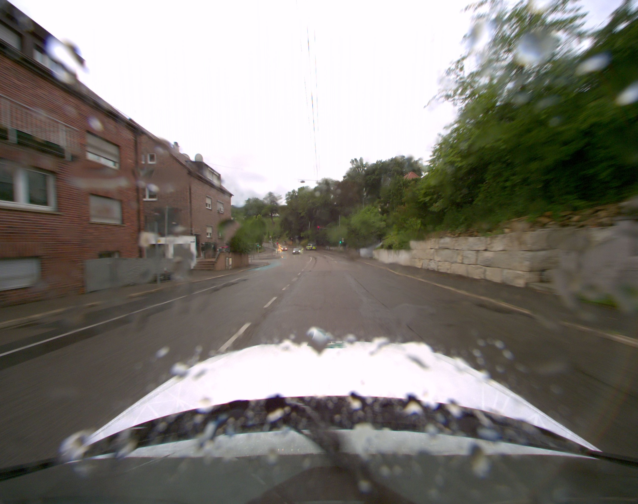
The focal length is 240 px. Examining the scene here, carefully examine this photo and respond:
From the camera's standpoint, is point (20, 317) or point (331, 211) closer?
point (20, 317)

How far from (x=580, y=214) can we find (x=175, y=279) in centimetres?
1812

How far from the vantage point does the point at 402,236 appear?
958 inches

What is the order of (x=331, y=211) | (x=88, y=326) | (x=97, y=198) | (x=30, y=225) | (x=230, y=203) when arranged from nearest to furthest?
(x=88, y=326), (x=30, y=225), (x=97, y=198), (x=230, y=203), (x=331, y=211)

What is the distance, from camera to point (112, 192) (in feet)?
40.6

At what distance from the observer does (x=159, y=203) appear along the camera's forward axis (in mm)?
19752

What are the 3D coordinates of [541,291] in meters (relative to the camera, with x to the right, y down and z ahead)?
(6.94, 1.29, 7.61)

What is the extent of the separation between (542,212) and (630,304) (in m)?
4.68

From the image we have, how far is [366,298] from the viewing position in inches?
301

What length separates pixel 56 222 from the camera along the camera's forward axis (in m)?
7.89

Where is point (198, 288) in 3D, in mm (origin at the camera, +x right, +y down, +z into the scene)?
(-5518, 1660, 10569)

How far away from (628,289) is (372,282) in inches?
297

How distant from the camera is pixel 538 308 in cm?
587

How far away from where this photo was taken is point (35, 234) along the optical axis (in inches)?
288

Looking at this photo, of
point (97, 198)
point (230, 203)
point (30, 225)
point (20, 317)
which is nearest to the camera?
point (20, 317)

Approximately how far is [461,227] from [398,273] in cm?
456

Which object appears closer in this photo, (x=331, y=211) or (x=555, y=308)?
(x=555, y=308)

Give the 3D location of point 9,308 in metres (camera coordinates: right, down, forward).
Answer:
(-8.59, 1.57, 6.53)

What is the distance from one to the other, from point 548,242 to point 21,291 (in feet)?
55.3

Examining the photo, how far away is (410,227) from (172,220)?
77.3ft

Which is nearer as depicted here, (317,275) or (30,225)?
(30,225)

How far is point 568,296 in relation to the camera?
22.3 feet

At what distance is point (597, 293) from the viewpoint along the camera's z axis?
19.5 feet
